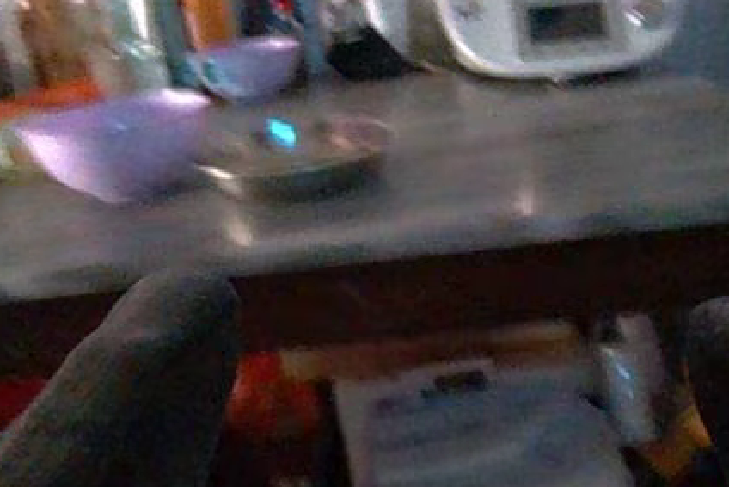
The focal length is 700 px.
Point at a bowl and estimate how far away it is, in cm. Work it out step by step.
Position in the image: (251, 69)
Edge pixels: (203, 83), (300, 55)
Size in the image = √((300 - 203)² + (83 - 55)²) = 101 px
True size ≈ 12.7 cm
Distance from the camera = focal length · true size / size in the image = 700 · 12.7 / 101 = 88.0 cm
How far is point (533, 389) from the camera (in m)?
0.986
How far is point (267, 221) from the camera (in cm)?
46.5
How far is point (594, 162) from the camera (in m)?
0.508
